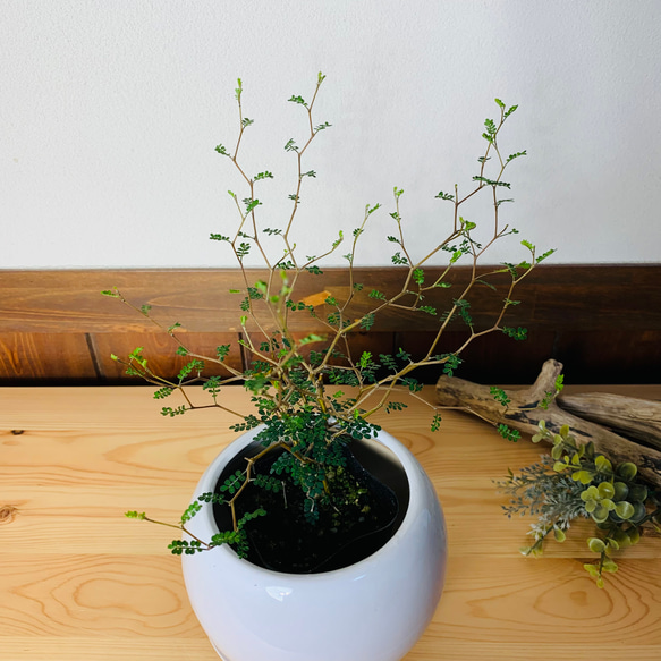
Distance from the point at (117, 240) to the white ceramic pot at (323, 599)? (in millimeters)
363 mm
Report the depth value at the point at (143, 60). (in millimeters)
559 mm
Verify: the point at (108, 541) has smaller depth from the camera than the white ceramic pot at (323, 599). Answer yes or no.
no
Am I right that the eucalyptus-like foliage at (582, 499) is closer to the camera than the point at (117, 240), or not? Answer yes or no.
yes
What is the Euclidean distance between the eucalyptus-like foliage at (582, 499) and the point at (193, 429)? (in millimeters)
299 mm
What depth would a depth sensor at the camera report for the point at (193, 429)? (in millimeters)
627 mm
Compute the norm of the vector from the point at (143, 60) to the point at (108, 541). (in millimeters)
337 mm
